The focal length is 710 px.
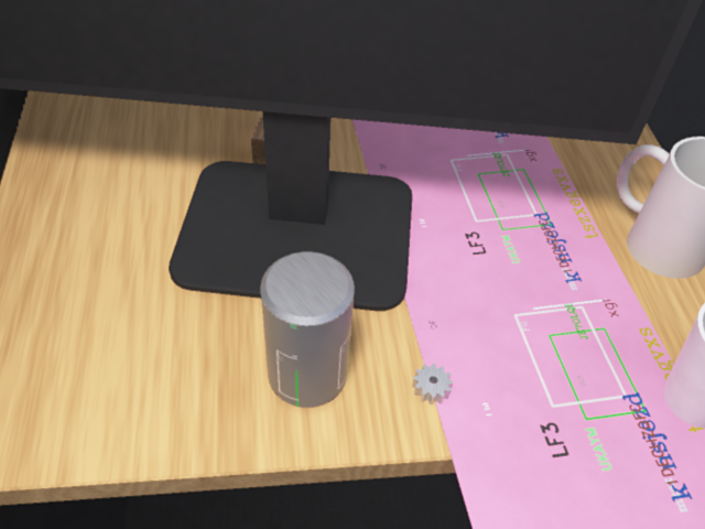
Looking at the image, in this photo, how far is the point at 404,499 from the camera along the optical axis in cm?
138.6

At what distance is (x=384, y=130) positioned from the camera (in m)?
0.794

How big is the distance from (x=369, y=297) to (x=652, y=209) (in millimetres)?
266

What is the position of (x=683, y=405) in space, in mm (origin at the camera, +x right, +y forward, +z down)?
(257, 566, 109)

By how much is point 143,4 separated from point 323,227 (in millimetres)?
262

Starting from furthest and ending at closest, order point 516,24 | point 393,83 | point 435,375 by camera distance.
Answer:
1. point 435,375
2. point 393,83
3. point 516,24

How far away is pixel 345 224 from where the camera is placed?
2.247ft

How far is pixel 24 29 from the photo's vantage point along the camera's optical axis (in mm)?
533

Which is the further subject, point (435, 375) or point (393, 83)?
point (435, 375)

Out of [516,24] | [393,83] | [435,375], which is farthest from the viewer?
[435,375]

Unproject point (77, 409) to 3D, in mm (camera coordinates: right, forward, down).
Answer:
(-220, 555, 116)

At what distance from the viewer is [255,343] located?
0.604 metres

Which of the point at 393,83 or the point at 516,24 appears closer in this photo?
the point at 516,24

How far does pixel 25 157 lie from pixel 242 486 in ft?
1.437

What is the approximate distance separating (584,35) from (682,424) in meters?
0.312

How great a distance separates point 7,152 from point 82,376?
0.382 meters

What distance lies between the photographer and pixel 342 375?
55.3cm

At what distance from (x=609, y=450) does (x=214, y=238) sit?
1.264 ft

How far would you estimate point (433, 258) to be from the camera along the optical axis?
675 millimetres

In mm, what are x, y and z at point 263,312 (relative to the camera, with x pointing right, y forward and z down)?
(-63, 498, 34)

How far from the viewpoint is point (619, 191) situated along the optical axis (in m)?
0.698

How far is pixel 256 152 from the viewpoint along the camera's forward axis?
733mm
